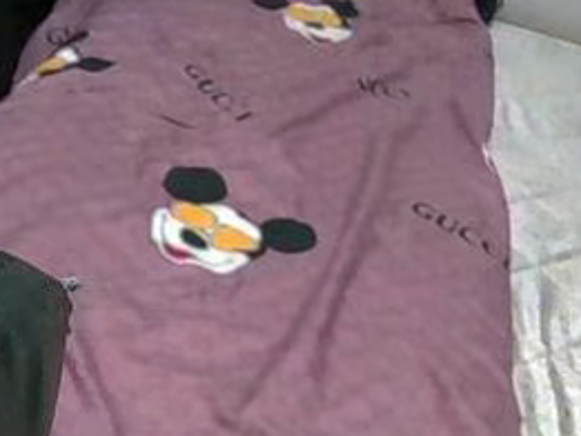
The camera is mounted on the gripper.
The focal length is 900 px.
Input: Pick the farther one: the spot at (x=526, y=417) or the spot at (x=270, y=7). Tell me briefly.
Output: The spot at (x=270, y=7) is deeper.
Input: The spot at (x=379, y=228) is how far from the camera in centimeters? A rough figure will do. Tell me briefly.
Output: I'd estimate 80 cm.
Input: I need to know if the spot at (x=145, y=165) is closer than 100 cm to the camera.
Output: Yes
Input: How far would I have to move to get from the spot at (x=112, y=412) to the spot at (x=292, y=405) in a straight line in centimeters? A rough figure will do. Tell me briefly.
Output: It comes to 12 cm.
